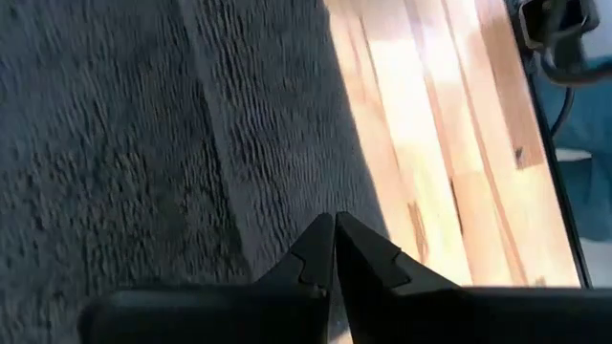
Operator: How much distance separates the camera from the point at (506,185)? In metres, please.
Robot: 0.260 m, roughly.
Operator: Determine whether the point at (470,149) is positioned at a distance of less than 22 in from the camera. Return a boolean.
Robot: true
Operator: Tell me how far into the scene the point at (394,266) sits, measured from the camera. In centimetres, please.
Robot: Approximately 6.7 cm.
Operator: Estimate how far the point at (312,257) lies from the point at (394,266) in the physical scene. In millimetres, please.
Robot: My estimate is 18 mm.
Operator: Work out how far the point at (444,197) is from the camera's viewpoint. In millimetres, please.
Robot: Around 224 mm.
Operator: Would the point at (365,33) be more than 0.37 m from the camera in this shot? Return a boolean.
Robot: false
